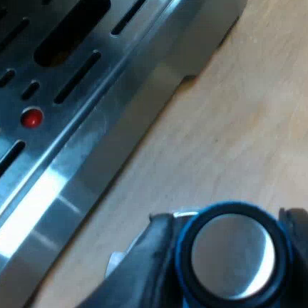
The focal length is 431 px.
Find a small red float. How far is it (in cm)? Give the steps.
Position in the image: (31, 118)
Edge pixels: (21, 118), (42, 118)
Apparent span = 42 - 21 = 21 px
Real span ~ 1.0 cm
Depth = focal length * real span / apparent span = 431 * 1.0 / 21 = 20.5 cm
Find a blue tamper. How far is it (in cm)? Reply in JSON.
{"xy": [233, 249], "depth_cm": 9.0}
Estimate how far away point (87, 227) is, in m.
0.24
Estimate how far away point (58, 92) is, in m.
0.22
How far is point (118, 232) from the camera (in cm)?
24.3
